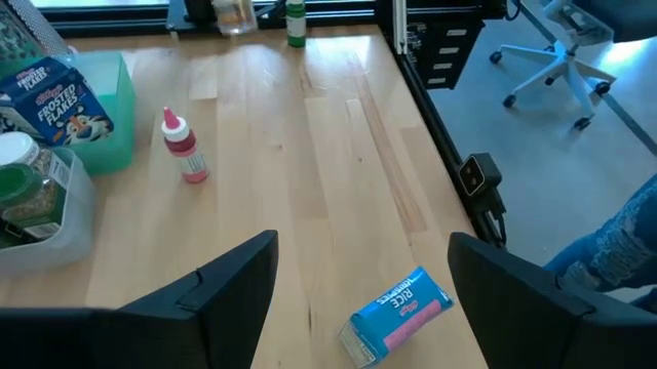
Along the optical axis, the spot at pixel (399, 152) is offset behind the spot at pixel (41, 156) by 15.6 cm.
